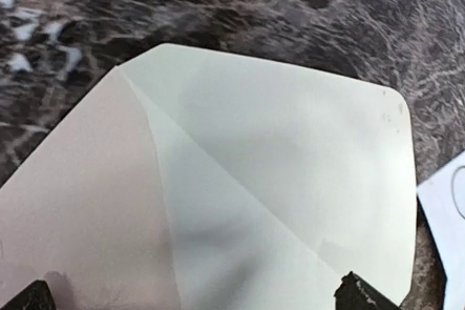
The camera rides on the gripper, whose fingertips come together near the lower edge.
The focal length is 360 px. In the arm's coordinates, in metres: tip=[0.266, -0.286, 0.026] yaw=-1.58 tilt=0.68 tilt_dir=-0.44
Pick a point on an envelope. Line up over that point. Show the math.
Envelope: at (203, 201)
Going straight down, the gripper lands at: (181, 287)
Offset right in the image: about 0.008 m
Offset up in the image: about 0.028 m
Image right, in the arm's axes = (cos(yaw), sin(yaw)) = (cos(-1.58), sin(-1.58)) = (-0.009, -1.000)
Image up, in the arm's axes = (-sin(yaw), cos(yaw)) = (1.000, -0.009)
Move = offset right * image right + offset up * image up = 0.008 * (-0.009, -1.000) + 0.028 * (1.000, -0.009) = (0.028, -0.008) m
Goal = tip + move = (0.266, -0.286) + (0.028, -0.008) = (0.294, -0.294) m
Length of the move = sqrt(0.028^2 + (-0.008)^2) = 0.029 m
Lined up to begin with (within 0.02 m)? 0.029 >= 0.02, so no
